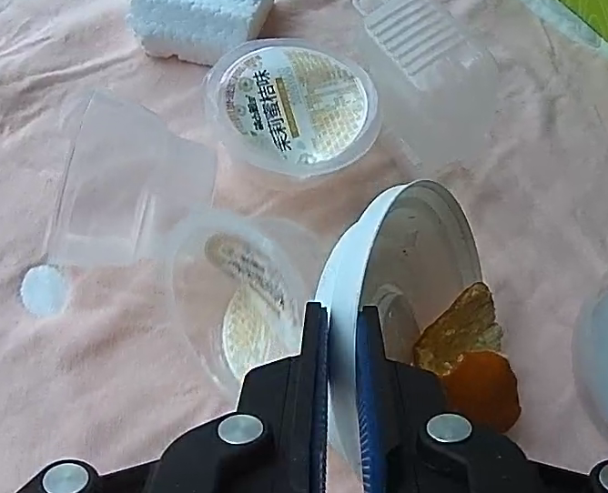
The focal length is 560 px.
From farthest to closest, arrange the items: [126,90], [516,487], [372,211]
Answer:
[126,90] → [372,211] → [516,487]

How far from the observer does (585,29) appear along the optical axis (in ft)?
1.093

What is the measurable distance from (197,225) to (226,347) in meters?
0.049

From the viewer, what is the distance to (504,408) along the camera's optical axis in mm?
163

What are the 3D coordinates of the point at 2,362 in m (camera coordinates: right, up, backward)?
(-0.109, -0.045, -0.180)

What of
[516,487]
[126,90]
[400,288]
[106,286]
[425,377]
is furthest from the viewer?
[126,90]

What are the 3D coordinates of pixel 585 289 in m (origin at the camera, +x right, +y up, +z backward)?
(0.126, -0.022, -0.230)

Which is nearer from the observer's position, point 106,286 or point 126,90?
point 106,286

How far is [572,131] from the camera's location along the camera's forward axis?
0.278 metres

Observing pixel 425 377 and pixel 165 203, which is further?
pixel 165 203

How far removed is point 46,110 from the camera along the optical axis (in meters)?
0.232

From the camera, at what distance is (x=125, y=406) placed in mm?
182

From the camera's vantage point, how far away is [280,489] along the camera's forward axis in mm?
73

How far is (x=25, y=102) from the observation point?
0.232 meters

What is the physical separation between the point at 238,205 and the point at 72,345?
0.087 m

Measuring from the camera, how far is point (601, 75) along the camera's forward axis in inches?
12.15

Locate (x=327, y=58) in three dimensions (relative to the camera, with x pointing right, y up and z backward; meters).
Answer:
(0.009, 0.078, -0.225)

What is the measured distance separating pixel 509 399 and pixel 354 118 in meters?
0.121

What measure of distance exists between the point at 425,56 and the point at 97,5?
0.612 ft

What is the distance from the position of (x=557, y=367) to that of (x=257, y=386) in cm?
16.3

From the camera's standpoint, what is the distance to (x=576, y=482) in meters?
0.075

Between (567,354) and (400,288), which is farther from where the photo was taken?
(567,354)

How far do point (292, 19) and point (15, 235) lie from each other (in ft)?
0.589
